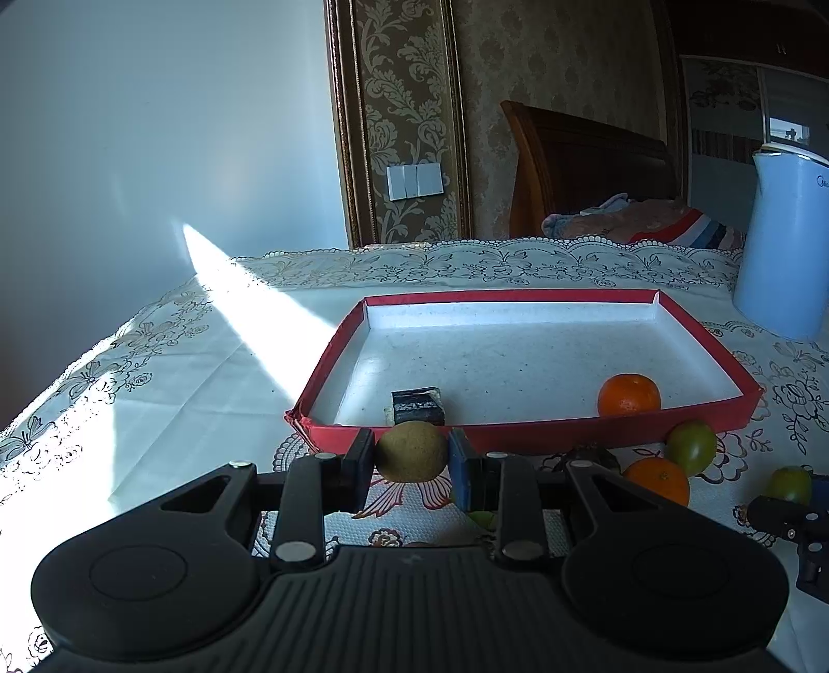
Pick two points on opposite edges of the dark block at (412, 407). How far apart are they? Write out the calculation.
True span ≈ 2.8 cm
Opposite edges: (392, 409), (441, 405)
Apparent span = √((441 - 392)² + (409 - 405)²) = 49 px
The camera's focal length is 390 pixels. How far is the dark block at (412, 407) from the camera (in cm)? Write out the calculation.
Depth = focal length × true span / apparent span = 390 × 2.8 / 49 = 22.3 cm
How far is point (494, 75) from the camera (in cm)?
103.1
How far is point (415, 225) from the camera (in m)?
1.002
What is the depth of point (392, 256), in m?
0.622
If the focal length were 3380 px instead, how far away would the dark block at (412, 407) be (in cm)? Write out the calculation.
Depth = focal length × true span / apparent span = 3380 × 2.8 / 49 = 193.1 cm
